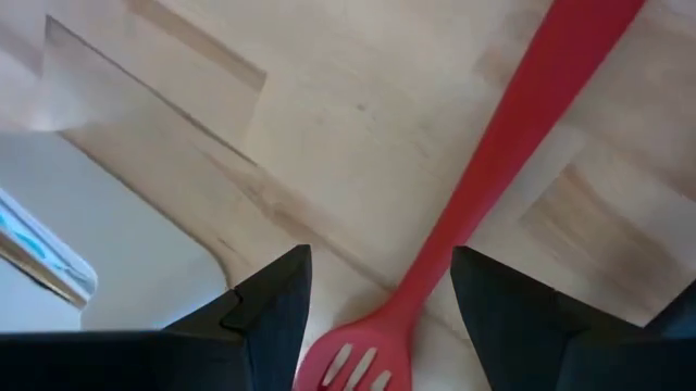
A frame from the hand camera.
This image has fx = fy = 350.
Which way, and how far, should the hand shift sideways to be centered on the red slotted spatula @ <495, 185> in millimeters?
=> Around 46 mm to the right.
Give the vertical distance between the gripper's pointing direction and the red slotted spatula @ <495, 185> in the hand-mounted camera view. (Unit: millimeters)
=> I'd say 14 mm up.
